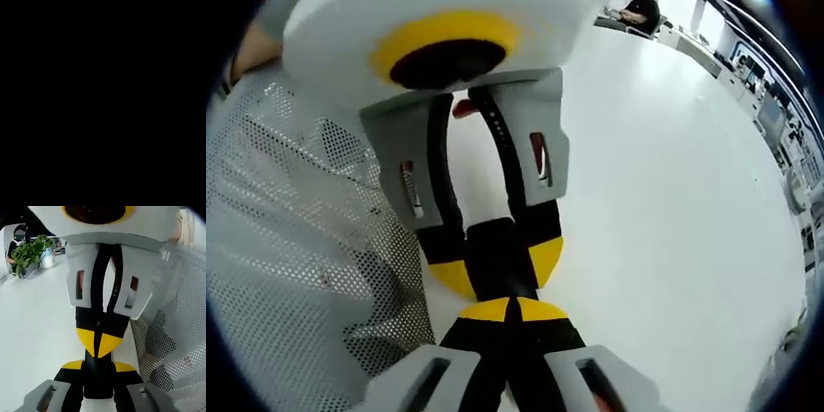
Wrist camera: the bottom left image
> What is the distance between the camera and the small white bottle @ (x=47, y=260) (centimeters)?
46.6
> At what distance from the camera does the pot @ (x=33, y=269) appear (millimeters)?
376
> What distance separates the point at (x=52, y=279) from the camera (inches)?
13.5
